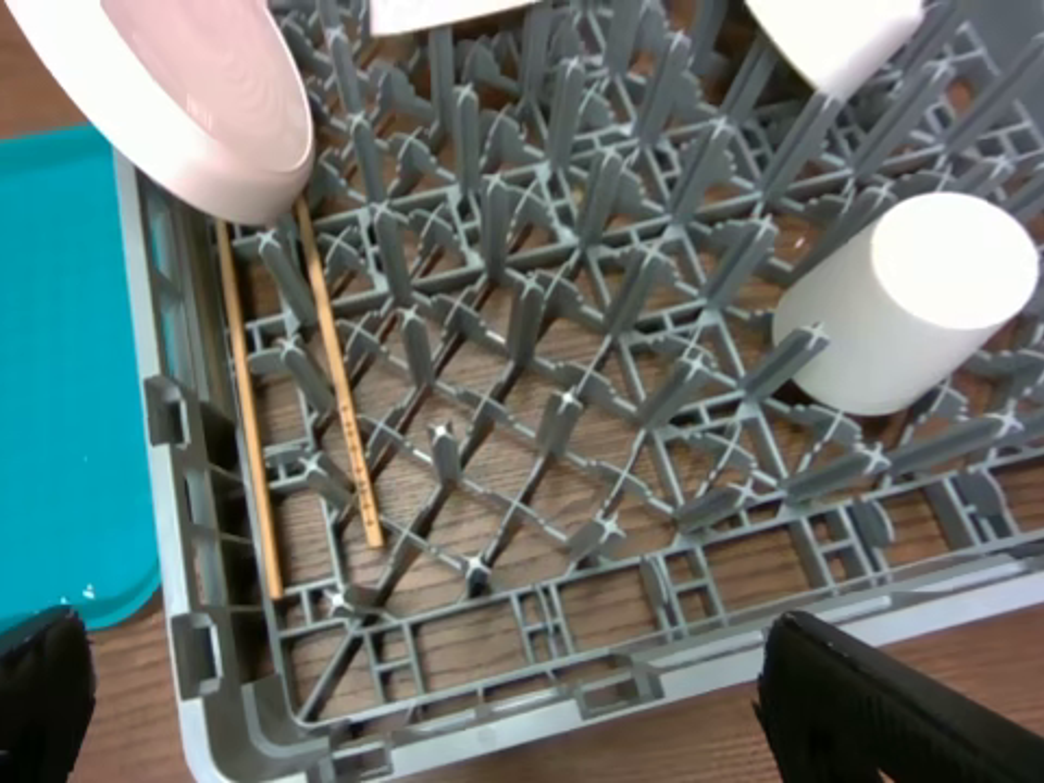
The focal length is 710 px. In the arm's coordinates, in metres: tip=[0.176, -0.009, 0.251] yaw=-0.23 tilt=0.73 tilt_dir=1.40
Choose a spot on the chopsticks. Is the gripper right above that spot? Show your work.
Chopsticks: at (338, 377)
Spot straight below the gripper: (453, 616)
Offset right in the picture ~ -0.058 m
Offset up in the picture ~ 0.117 m
Picture right, in the arm's axes = (cos(yaw), sin(yaw)) = (cos(-0.23), sin(-0.23)) = (0.974, -0.228)
Picture up, in the arm's axes = (-sin(yaw), cos(yaw)) = (0.228, 0.974)
Move = offset right * picture right + offset up * picture up = -0.058 * (0.974, -0.228) + 0.117 * (0.228, 0.974) = (-0.030, 0.127) m
Goal = tip + move = (0.176, -0.009) + (-0.030, 0.127) = (0.146, 0.118) m
Distance to move = sqrt((-0.030)**2 + 0.127**2) = 0.130 m
Lined up (within 0.02 m)? 0.130 >= 0.02, so no
